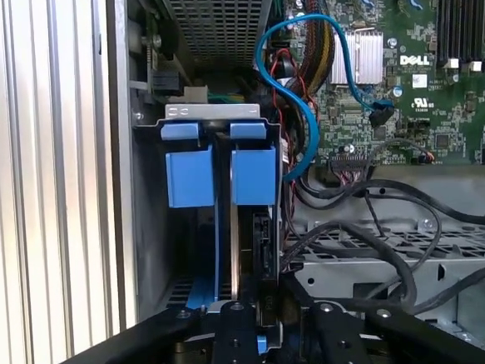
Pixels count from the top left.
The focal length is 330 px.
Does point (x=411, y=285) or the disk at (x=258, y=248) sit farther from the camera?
Point (x=411, y=285) is further.
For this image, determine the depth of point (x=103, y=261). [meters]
0.301 meters, roughly.
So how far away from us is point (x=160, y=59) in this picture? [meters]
Roughly 0.175 meters.
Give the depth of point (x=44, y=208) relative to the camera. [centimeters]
It's about 29.7 centimeters away.
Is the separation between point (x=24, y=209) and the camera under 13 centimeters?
No
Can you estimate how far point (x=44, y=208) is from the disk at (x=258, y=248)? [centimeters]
Around 23.1 centimeters.
